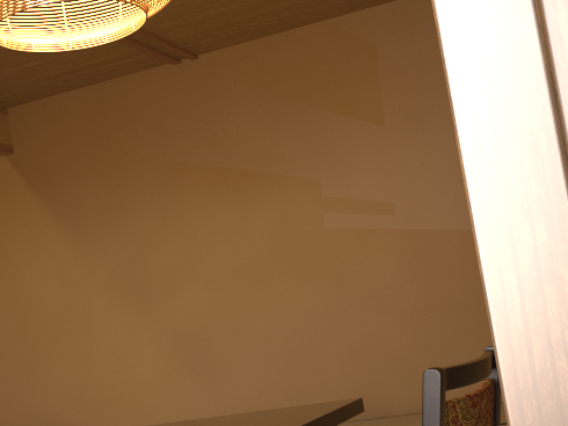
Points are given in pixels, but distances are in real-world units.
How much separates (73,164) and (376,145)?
2140 mm

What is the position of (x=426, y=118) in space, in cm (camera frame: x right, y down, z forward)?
(85, -57, 630)

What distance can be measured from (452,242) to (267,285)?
1209 mm

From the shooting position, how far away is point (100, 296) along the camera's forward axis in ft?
22.9

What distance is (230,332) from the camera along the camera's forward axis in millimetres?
6652

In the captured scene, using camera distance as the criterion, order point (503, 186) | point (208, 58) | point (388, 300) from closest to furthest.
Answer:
1. point (503, 186)
2. point (388, 300)
3. point (208, 58)

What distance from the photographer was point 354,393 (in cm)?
636

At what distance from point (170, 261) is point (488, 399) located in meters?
4.91

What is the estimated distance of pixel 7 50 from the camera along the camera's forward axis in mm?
5986

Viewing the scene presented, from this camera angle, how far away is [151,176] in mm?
6891

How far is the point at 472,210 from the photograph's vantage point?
26 cm

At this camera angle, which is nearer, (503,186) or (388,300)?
(503,186)

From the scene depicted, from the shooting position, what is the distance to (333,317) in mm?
6428

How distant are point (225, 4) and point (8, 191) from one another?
7.78 ft

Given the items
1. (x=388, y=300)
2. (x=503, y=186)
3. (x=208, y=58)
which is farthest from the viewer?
(x=208, y=58)

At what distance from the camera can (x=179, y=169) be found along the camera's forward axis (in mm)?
6825

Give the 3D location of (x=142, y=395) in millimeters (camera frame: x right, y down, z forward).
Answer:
(-957, 1231, 6836)

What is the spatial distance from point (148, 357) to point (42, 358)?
84 centimetres

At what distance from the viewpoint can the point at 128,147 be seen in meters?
6.96

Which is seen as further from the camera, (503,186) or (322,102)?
(322,102)

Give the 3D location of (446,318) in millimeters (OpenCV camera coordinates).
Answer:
(974, 638, 6201)

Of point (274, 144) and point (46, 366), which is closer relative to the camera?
point (274, 144)

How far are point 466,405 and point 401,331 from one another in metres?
4.42
